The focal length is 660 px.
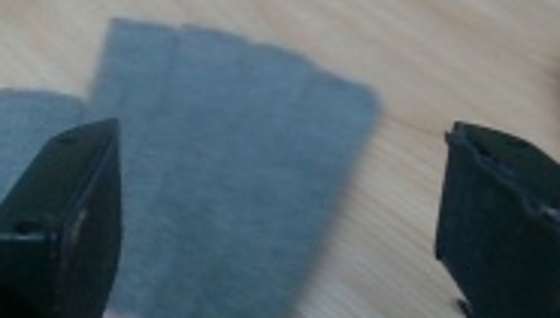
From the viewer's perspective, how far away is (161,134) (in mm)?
194

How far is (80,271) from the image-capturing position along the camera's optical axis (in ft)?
0.249

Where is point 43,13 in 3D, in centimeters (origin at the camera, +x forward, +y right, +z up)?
(22.9, -8.5, 5.3)

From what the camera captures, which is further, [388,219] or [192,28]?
[192,28]

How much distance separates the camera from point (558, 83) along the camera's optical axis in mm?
239

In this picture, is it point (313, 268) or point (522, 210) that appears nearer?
point (522, 210)

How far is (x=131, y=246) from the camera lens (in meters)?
0.173

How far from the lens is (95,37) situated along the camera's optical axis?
0.226 m

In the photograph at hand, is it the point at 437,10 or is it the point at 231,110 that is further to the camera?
the point at 437,10

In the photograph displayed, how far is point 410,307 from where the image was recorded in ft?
0.605

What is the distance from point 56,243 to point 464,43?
0.670 feet

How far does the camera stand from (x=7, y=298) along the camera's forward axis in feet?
0.226

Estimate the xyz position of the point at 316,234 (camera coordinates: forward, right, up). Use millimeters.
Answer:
(188, 10, -21)

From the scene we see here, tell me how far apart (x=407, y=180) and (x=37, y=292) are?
0.504 ft

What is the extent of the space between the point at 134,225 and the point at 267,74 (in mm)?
67

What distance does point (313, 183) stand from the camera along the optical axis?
0.625 ft

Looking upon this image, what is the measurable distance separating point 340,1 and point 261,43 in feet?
0.128

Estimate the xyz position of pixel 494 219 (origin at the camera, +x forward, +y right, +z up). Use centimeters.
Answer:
(8.8, 2.8, -0.8)

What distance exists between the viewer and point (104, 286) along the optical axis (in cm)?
8.8

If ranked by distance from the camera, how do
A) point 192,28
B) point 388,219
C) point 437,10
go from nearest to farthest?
point 388,219
point 192,28
point 437,10

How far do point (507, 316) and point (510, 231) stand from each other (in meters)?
0.011

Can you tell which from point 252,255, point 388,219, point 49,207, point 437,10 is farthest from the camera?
point 437,10

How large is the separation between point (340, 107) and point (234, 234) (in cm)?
5.7
